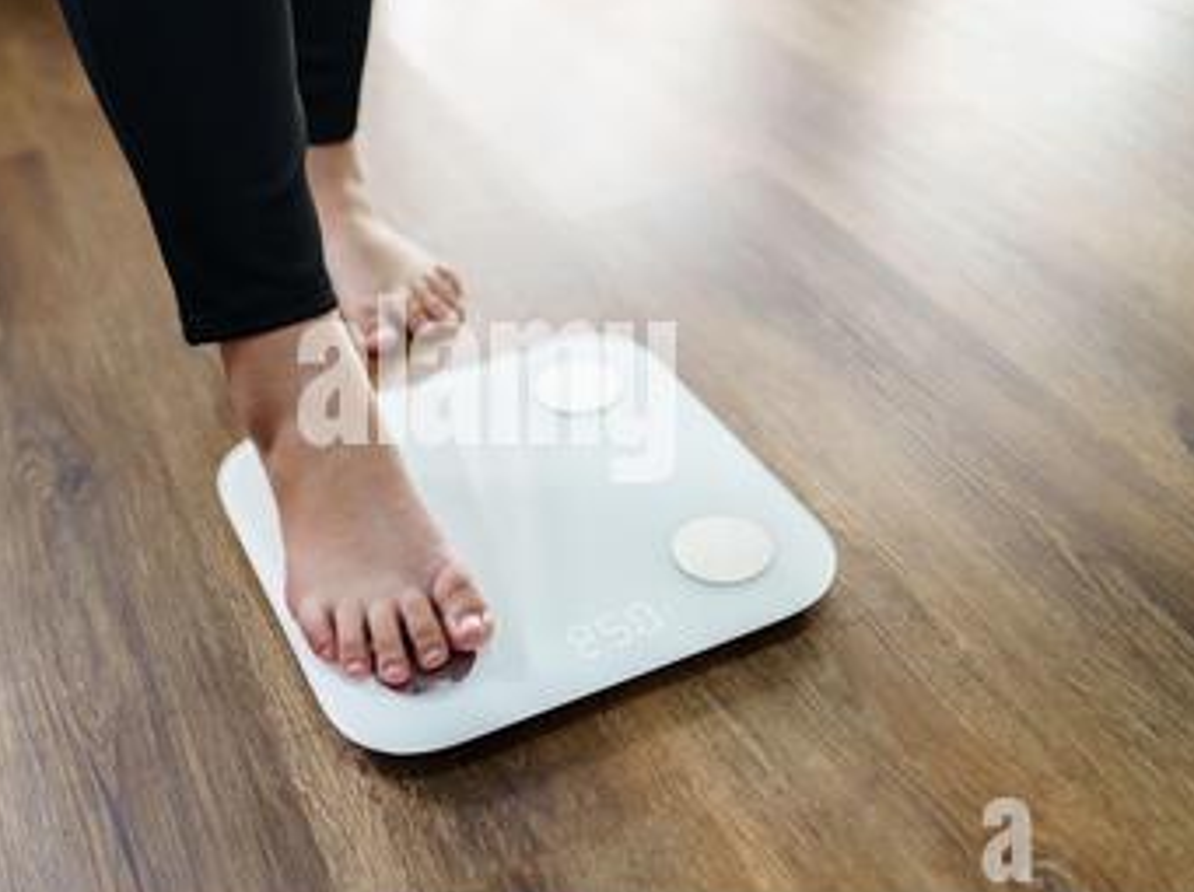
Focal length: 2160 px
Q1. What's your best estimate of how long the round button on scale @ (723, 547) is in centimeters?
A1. 5.3 cm.

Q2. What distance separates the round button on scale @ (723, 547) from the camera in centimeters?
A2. 113.2 cm.

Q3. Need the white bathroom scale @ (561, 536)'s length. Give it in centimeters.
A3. 28.2 cm.

